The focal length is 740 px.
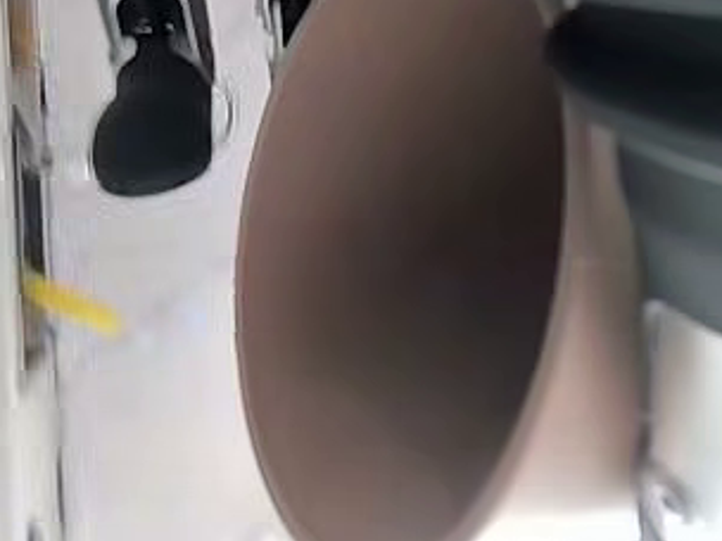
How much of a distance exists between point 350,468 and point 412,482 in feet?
0.033

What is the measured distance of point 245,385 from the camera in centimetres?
13.4

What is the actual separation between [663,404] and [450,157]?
0.078 meters

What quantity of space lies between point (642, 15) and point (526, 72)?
62 mm

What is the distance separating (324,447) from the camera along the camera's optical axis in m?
0.121

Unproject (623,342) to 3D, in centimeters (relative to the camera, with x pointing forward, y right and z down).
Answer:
(7.4, 2.7, 0.7)

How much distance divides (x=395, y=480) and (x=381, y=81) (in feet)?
0.223

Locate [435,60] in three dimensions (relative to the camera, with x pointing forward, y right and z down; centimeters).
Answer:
(12.6, 1.3, -3.7)

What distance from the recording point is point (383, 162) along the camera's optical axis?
0.463 feet

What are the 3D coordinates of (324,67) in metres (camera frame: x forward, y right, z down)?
(0.129, -0.007, -0.036)

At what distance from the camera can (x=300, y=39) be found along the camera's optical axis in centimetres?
12.7

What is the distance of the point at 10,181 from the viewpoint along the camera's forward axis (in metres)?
0.792

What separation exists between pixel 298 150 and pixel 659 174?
3.44 inches

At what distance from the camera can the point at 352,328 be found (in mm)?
138

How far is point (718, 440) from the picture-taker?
2.74 inches

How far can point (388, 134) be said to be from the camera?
0.138 meters

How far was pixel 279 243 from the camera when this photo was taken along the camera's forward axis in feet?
0.460
